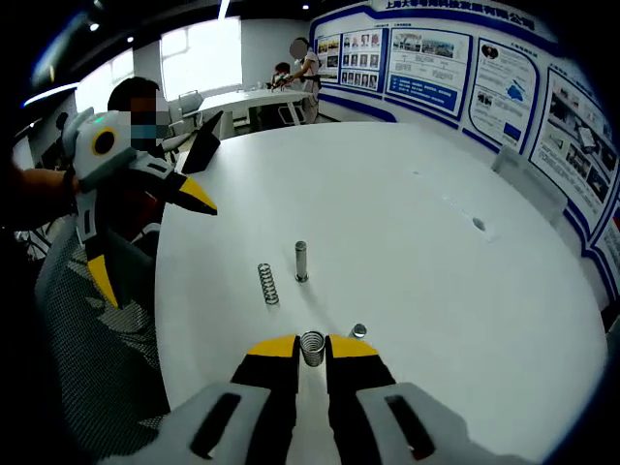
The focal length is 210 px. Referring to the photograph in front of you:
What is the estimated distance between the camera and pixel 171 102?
102.95 inches

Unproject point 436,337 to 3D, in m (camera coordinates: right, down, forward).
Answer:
(0.146, 0.117, 0.191)

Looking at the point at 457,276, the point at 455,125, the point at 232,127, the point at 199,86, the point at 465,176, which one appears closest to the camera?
the point at 457,276

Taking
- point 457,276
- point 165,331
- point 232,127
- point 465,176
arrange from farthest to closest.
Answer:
point 232,127
point 465,176
point 457,276
point 165,331

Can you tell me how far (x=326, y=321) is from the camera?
212 millimetres

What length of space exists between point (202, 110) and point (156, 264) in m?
1.978

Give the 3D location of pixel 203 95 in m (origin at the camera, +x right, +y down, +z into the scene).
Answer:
(-2.204, -2.884, 2.912)

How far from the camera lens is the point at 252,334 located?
196 millimetres

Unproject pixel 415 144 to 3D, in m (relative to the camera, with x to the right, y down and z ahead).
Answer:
(0.388, -0.361, 0.656)

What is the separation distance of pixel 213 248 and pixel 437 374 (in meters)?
0.339

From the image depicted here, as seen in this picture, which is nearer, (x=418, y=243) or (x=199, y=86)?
(x=418, y=243)

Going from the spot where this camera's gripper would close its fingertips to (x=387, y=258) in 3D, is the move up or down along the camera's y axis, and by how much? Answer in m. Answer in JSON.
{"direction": "up", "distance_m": 0.035}

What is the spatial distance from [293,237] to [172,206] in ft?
0.914

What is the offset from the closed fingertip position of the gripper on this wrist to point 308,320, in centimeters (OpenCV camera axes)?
(-1.0, 2.7, 8.7)

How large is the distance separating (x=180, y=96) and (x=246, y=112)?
1.504m

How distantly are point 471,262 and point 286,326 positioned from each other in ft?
1.015

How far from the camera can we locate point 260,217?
0.328 metres

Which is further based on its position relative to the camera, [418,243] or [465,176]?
[465,176]

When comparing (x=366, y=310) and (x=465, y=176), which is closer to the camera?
(x=366, y=310)

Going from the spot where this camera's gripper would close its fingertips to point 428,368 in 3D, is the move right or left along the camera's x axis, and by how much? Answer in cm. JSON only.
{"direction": "right", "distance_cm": 12.3}

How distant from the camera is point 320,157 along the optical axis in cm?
49.8

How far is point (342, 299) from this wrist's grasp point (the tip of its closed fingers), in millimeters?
110

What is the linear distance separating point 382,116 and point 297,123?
1369mm

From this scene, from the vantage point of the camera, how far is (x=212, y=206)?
0.186m

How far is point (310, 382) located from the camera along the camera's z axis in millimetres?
164

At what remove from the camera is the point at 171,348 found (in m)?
0.170

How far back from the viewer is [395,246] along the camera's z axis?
0.291 meters
